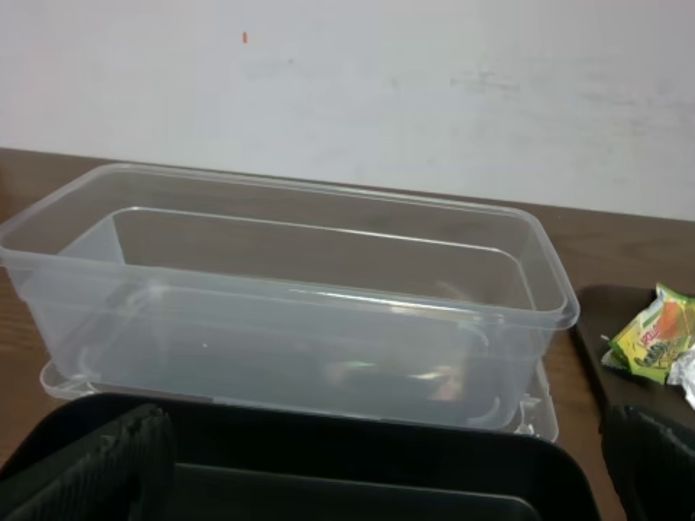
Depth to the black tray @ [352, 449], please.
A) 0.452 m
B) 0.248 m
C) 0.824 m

B

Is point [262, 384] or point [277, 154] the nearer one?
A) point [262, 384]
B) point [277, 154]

A

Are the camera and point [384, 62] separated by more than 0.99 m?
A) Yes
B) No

B

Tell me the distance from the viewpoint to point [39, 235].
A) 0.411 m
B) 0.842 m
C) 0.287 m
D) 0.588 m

C

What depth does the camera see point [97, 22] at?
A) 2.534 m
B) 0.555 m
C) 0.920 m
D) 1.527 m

B

